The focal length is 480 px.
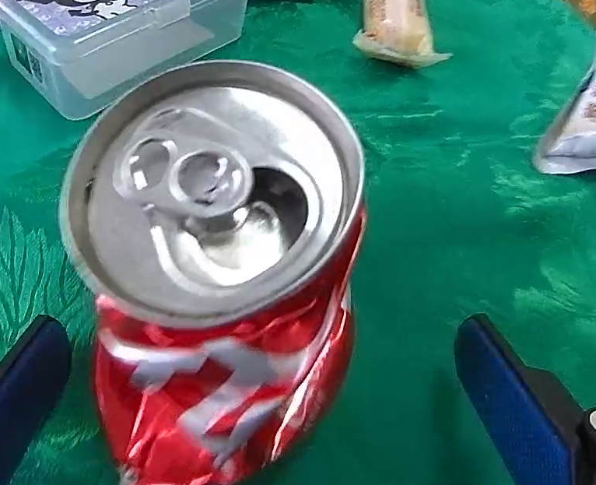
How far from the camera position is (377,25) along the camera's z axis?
7.39 inches

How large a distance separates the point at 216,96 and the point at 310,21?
0.144 metres

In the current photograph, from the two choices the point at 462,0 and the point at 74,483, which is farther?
the point at 462,0

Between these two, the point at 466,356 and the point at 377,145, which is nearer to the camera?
the point at 466,356

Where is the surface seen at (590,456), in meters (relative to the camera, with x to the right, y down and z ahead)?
(0.050, 0.038, 0.064)

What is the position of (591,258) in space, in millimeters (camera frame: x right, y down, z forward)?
(114, 9, 161)

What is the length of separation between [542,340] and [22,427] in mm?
144

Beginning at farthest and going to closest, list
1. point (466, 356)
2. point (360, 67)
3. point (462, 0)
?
point (462, 0), point (360, 67), point (466, 356)

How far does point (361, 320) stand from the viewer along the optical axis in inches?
5.04

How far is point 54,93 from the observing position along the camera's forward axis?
0.140m

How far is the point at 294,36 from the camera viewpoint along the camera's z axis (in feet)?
0.648

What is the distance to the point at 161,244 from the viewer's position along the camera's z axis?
0.076m

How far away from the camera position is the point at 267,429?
0.079 m

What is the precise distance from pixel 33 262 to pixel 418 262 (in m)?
0.111

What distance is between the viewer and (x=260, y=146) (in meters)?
0.084

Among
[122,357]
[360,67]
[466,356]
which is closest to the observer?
[122,357]

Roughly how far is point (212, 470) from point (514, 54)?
25.6cm

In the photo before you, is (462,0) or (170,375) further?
(462,0)

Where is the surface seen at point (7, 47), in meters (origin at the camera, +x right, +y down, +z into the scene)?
(-0.112, -0.073, 0.148)

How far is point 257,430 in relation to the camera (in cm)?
7.7

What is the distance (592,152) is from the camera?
0.174 metres

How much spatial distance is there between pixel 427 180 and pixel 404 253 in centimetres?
3.4

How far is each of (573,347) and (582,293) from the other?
24 millimetres
